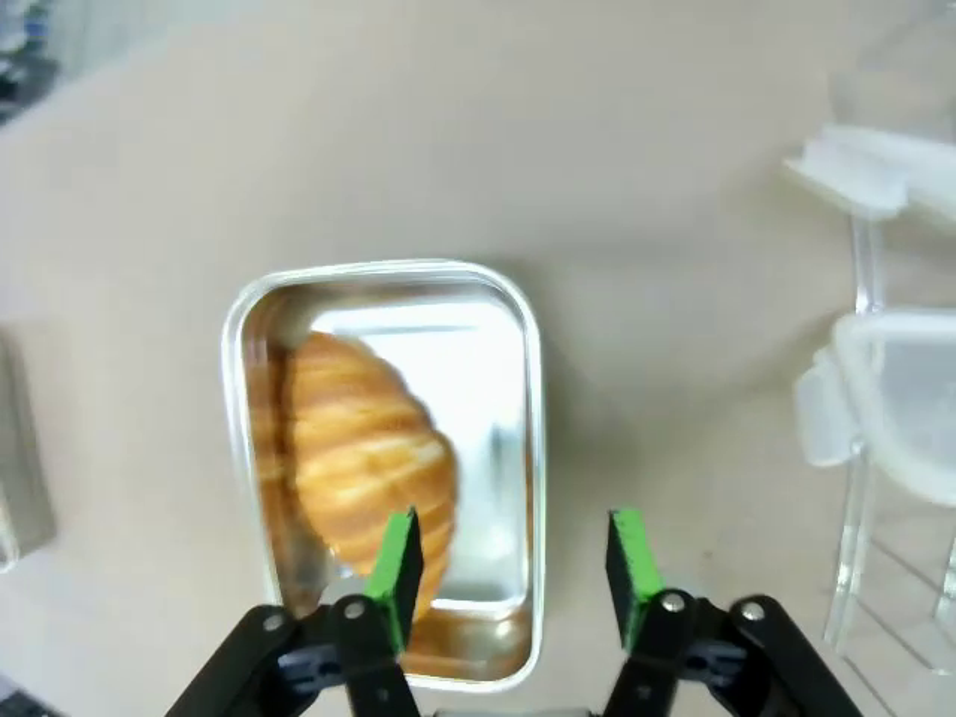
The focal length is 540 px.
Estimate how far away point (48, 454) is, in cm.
31.7
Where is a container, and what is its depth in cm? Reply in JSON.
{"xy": [453, 324], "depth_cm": 24.7}
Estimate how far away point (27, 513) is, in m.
0.302
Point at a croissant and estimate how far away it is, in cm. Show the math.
Pixel: (374, 459)
Opposite edges: (308, 519), (432, 425)
Span in the image = √((432 − 308)² + (519 − 425)²) = 156 px
Actual span ≈ 7.1 cm
Depth = focal length × actual span / span in the image = 540 × 7.1 / 156 = 24.6 cm
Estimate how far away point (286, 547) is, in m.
0.236
